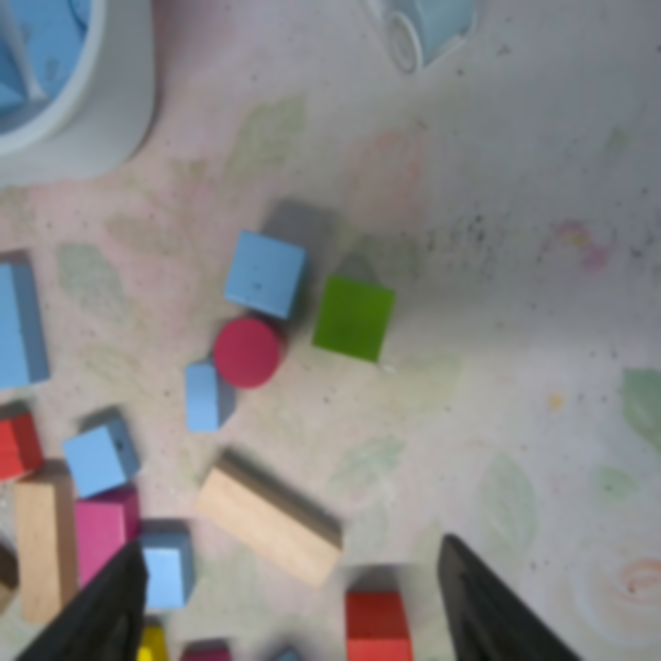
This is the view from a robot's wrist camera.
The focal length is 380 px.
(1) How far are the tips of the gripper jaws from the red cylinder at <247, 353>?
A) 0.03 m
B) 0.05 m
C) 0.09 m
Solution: C) 0.09 m
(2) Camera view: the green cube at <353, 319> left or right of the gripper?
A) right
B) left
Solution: A) right
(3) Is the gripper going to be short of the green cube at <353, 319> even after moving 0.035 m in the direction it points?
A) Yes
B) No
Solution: A) Yes
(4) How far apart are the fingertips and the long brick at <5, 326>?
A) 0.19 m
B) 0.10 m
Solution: A) 0.19 m
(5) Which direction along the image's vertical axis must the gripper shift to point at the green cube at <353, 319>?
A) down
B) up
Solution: B) up
